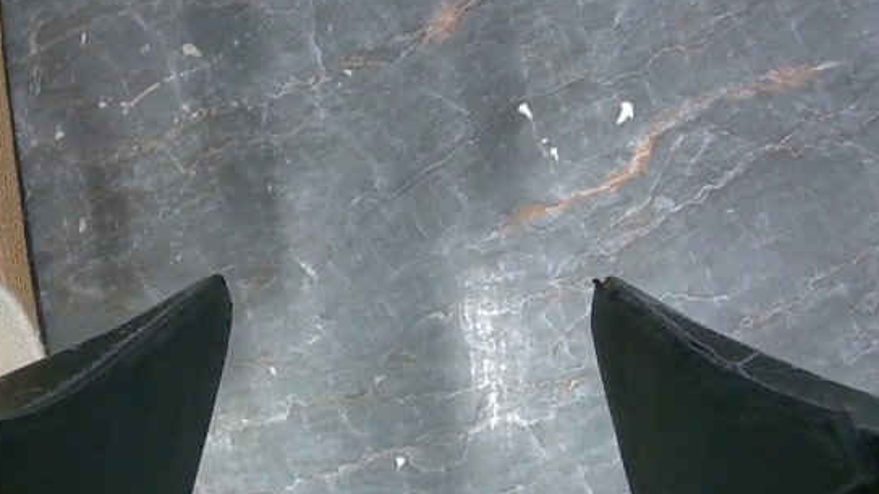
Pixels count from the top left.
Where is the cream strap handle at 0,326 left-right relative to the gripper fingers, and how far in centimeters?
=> 14.3cm left.
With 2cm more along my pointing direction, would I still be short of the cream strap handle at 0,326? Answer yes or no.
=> Yes.
